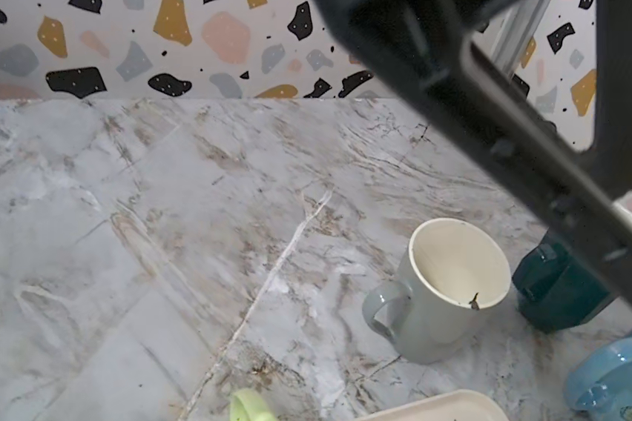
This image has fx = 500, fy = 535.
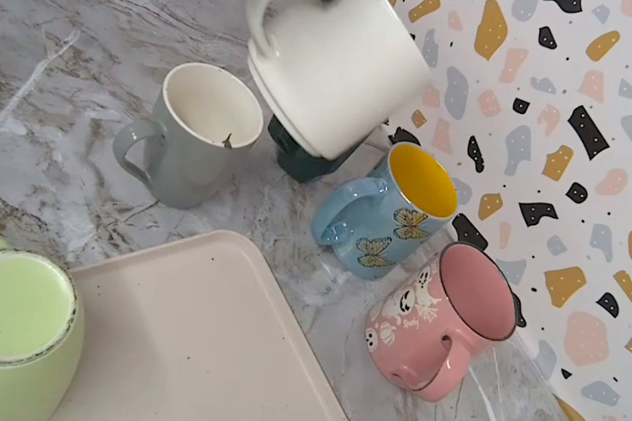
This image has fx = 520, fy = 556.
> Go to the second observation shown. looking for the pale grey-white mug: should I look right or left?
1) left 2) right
1)
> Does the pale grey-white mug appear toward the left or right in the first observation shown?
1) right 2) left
1)
